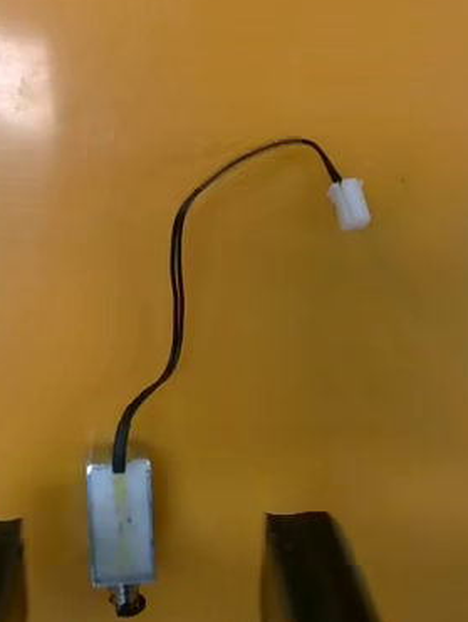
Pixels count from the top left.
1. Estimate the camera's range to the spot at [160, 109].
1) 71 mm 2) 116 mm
2) 116 mm
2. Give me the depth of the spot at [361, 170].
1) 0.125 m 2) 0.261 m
1) 0.125 m
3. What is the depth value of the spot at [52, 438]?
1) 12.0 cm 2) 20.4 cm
1) 12.0 cm
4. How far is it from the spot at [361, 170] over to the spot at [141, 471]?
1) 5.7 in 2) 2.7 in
2) 2.7 in
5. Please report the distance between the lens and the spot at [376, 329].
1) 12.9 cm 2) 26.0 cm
1) 12.9 cm
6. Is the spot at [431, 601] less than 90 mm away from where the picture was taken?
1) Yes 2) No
2) No
